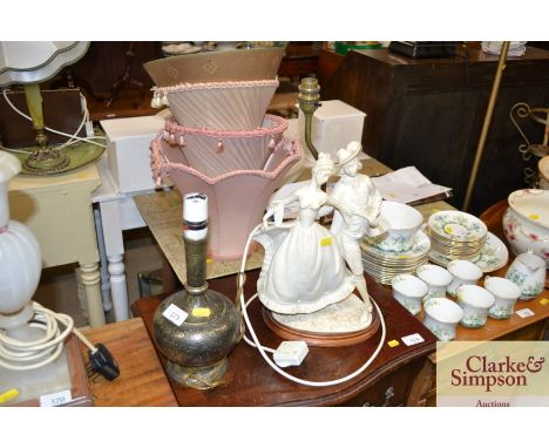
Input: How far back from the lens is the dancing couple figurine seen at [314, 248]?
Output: Approximately 1.51 metres.
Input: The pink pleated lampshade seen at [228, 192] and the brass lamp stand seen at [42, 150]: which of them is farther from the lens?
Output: The brass lamp stand.
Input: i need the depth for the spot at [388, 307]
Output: Approximately 1.68 metres.
